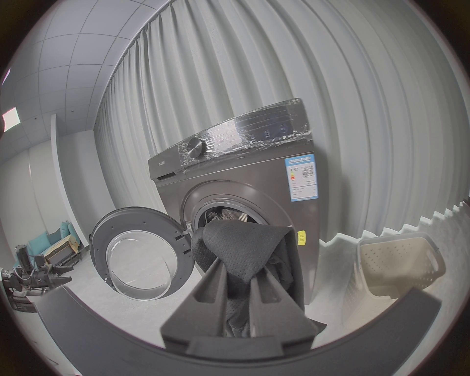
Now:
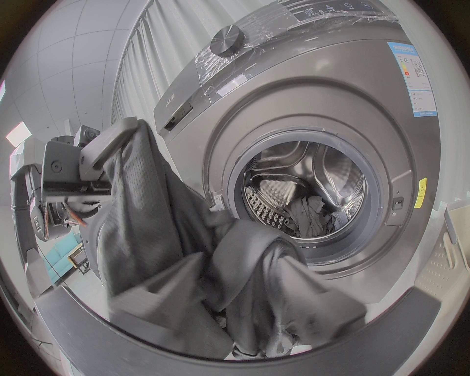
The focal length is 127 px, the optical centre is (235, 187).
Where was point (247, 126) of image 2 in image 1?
[205, 194]
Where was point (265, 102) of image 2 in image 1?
[213, 186]
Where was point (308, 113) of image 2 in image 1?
[233, 195]
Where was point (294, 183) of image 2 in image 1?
[245, 213]
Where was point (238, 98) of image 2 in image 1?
[200, 181]
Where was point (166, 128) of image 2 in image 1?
[158, 178]
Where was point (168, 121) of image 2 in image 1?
[160, 176]
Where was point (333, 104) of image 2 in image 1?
[244, 193]
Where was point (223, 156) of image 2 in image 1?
[193, 205]
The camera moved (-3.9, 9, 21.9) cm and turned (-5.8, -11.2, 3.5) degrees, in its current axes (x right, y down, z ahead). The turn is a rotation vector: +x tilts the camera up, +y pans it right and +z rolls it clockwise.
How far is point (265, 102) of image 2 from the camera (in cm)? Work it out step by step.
Match in image 1: (213, 186)
Lens distortion: too large to triangulate
Depth by eye ≈ 17.3 cm
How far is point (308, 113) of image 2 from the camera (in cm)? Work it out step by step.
Match in image 1: (233, 195)
Lens distortion: too large to triangulate
Depth by eye ≈ 15.3 cm
